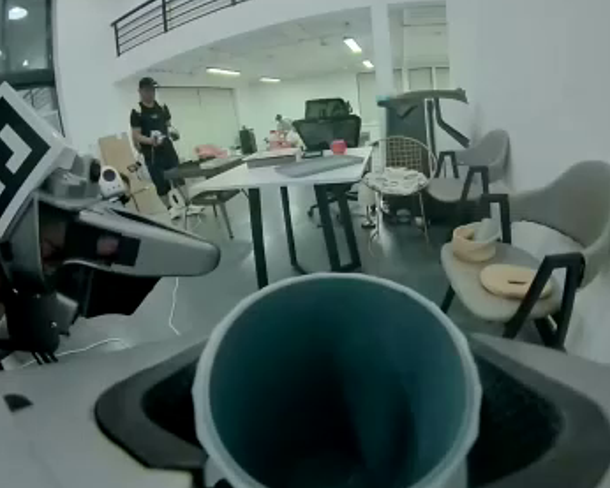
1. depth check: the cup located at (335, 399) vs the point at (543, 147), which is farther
the point at (543, 147)
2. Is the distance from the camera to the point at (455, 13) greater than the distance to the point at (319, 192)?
yes
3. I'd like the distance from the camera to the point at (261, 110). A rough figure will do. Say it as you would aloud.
five hundred seventy-two centimetres
